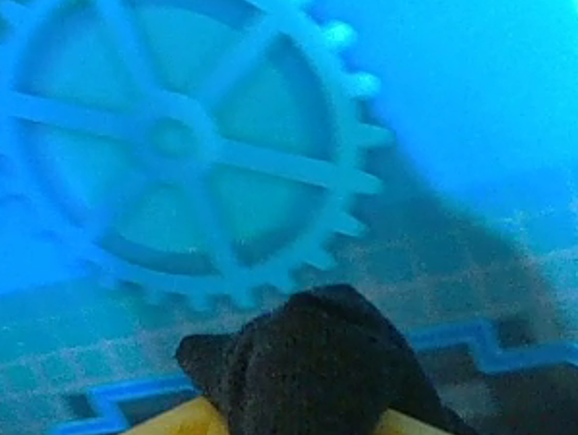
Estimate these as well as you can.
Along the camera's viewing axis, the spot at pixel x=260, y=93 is 487 millimeters out.
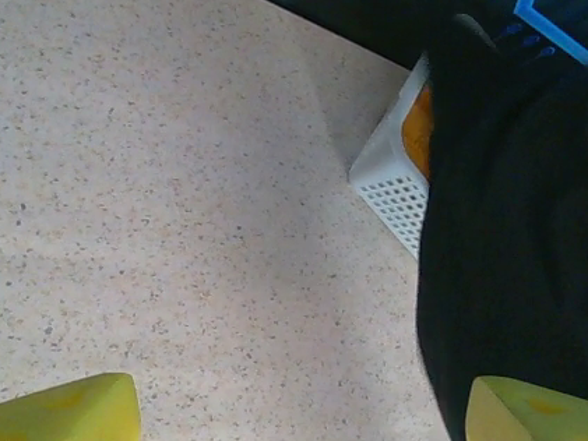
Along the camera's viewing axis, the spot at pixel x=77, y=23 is 419 millimeters out.
